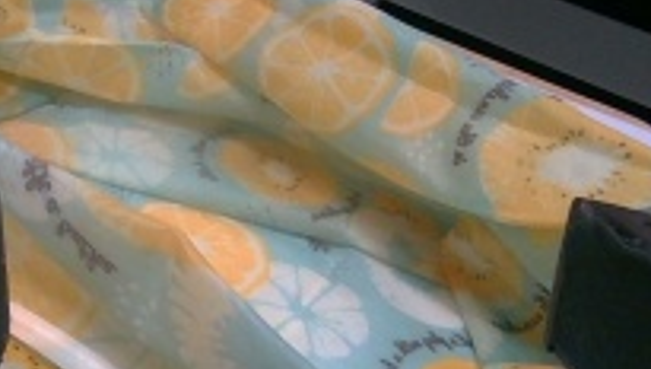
How much larger is the depth of pixel <55, 97> than that of pixel <585, 179>, in centimetres?

5.6

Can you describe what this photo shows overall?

A thin, rumpled piece of printed material fills most of the view, lying in loose folds. It has a pale blue-green background with a fruit pattern and dark scribbly lettering. Dark gripper parts show at the left and right edges, and there is a dark surface in the upper right corner.

Which is farther out, pixel <579, 151> or the point at pixel <252, 186>?

point at pixel <252, 186>

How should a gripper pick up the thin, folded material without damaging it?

Pinch a raised fold gently and lift slowly so that it doesn't snag or tear.

What depth would a depth sensor at the camera report for pixel <195, 135>, in centimetres?

27.2

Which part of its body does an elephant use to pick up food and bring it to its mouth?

An elephant uses its trunk to pick up food.

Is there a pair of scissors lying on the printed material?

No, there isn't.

Any idea how far the point at pixel <252, 186> is from pixel <643, 271>, in centimetres?

18.0

